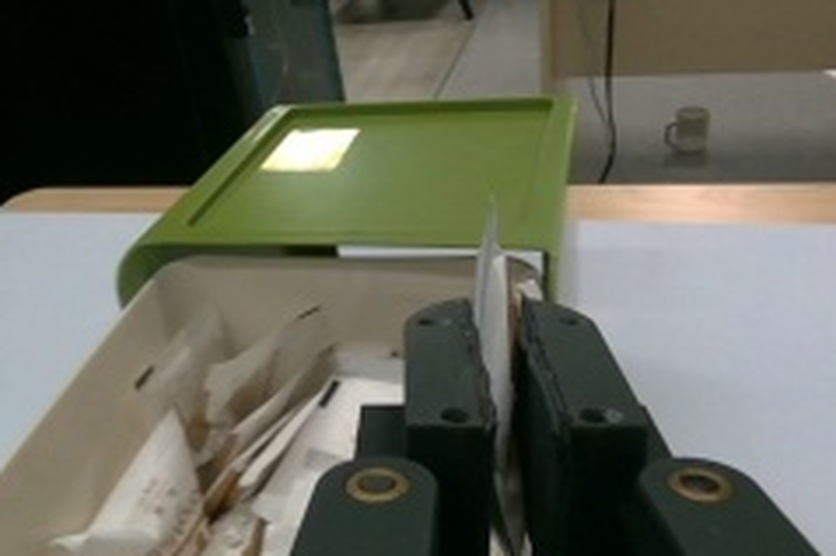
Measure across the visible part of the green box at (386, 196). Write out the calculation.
True size ~ 13.5 cm
Endpoints: (181, 201), (566, 192)
Size in pixels = sqrt((566 - 181)**2 + (201 - 192)**2) = 385 px
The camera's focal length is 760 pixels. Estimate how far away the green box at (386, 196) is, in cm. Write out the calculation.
Depth = focal length * true size / size in pixels = 760 * 13.5 / 385 = 26.6 cm
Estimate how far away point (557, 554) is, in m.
0.08
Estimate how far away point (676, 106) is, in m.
2.21
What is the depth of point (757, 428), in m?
0.33
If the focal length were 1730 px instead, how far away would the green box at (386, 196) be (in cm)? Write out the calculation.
Depth = focal length * true size / size in pixels = 1730 * 13.5 / 385 = 60.7 cm
